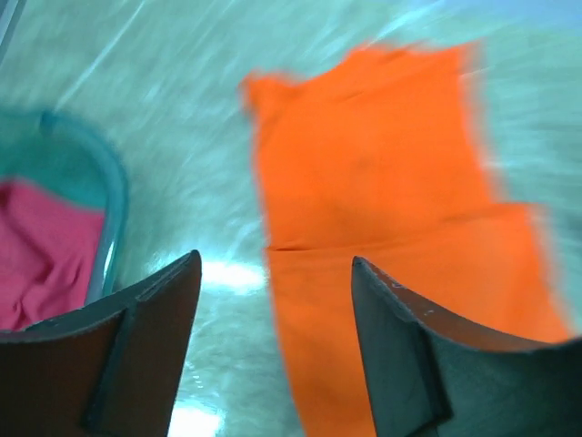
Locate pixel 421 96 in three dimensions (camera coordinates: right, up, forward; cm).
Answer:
(14.6, 13.8, 39.3)

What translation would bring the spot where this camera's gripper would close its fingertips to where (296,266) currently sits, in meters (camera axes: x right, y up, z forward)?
(0.013, -0.025, 0.185)

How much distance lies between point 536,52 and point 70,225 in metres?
0.55

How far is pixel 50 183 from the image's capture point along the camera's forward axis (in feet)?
1.09

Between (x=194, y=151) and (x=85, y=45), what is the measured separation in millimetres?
175

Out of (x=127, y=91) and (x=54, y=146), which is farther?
(x=127, y=91)

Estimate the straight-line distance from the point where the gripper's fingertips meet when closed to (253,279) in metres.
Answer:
0.19

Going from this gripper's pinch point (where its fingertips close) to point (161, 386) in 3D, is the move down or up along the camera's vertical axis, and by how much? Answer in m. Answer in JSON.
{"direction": "down", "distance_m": 0.032}

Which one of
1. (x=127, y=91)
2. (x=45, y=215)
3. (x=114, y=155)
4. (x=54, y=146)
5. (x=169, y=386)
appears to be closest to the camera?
(x=169, y=386)

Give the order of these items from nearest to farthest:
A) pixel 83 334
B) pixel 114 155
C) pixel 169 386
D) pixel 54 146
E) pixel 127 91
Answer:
pixel 83 334 < pixel 169 386 < pixel 114 155 < pixel 54 146 < pixel 127 91

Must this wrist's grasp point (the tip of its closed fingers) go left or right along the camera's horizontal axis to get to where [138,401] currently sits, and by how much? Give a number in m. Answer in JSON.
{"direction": "left", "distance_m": 0.033}

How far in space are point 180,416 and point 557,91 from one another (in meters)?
0.54

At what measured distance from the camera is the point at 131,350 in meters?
0.09

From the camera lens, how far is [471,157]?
37.8 cm

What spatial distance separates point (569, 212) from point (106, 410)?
460 millimetres

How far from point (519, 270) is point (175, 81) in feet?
1.33

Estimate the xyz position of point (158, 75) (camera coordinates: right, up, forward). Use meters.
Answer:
(-0.141, 0.157, 0.380)

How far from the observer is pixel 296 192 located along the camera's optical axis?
1.150ft

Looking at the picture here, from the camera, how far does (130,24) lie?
393 millimetres

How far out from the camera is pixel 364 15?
16.70 inches

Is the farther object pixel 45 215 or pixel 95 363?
pixel 45 215

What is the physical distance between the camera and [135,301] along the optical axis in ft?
0.30

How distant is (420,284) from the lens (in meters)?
0.33

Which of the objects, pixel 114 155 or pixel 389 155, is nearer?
pixel 114 155

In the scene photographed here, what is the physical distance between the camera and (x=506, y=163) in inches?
15.31

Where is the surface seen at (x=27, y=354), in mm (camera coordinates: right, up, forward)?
(-39, -20, 52)

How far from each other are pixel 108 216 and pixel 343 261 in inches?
7.97
